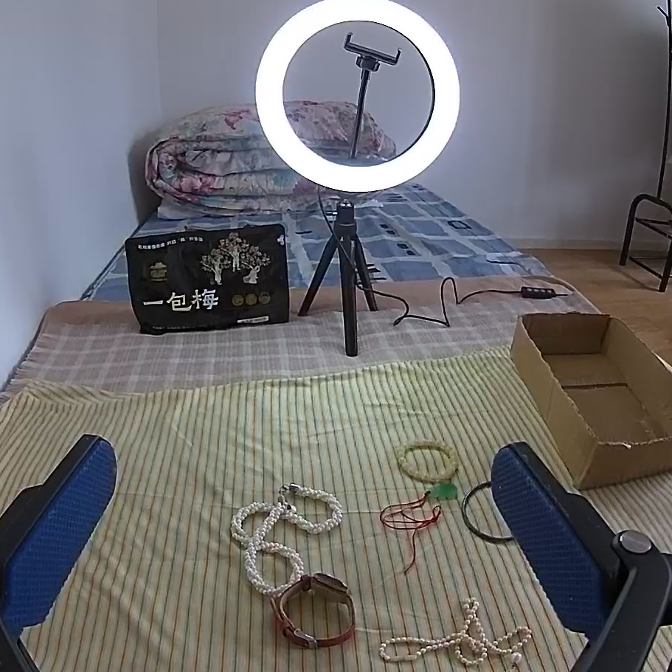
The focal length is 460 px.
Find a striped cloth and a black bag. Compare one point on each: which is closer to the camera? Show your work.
Striped cloth: pixel (165, 438), depth ≈ 45.4 cm
Black bag: pixel (209, 279), depth ≈ 65.0 cm
Comparison: 45.4 < 65.0
Closer: striped cloth
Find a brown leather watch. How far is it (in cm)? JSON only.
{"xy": [314, 611], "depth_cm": 28.5}
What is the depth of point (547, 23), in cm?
149.2
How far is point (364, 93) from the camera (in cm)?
51.6
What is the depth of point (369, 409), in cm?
49.7
